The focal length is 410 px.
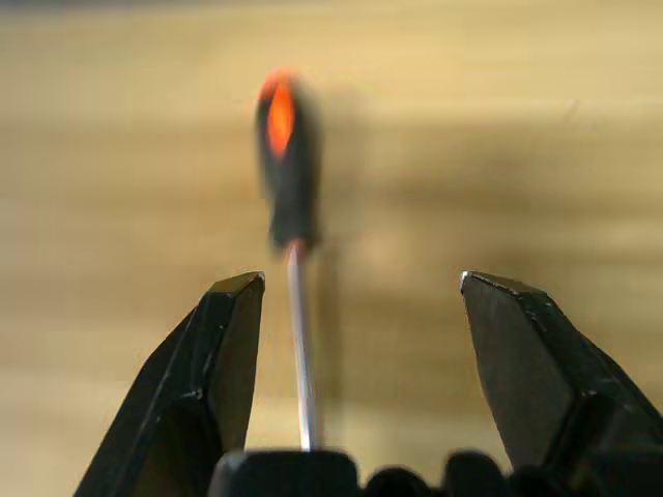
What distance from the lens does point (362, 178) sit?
183 mm

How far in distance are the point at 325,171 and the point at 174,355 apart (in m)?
0.13

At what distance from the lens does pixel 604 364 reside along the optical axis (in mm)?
65

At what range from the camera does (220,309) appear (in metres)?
0.08

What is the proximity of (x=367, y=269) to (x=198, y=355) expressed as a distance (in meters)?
0.10

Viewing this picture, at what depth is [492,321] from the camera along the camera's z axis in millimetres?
88

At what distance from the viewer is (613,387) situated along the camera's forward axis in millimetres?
62

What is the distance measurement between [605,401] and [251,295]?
0.07 metres

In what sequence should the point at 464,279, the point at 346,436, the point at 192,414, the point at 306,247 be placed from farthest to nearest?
the point at 306,247, the point at 346,436, the point at 464,279, the point at 192,414

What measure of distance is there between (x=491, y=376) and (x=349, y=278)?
0.270 ft

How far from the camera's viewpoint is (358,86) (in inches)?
8.08

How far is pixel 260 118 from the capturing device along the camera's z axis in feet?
0.60

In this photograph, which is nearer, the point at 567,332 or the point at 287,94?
the point at 567,332

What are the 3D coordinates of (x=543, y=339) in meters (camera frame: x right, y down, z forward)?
(0.037, 0.015, 0.069)

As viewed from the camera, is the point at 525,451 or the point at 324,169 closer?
the point at 525,451

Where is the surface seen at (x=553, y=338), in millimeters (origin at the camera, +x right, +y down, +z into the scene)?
(38, 15, 69)

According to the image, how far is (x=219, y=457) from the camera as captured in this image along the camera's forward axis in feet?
0.22

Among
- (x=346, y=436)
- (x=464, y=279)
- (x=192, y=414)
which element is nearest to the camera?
(x=192, y=414)

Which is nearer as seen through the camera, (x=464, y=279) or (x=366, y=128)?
(x=464, y=279)

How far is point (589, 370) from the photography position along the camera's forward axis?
64 millimetres

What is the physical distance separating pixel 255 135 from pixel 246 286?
134 millimetres

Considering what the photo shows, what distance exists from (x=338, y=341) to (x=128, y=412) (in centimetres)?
9.8

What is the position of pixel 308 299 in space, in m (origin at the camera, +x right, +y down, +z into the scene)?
(-0.009, 0.020, 0.164)
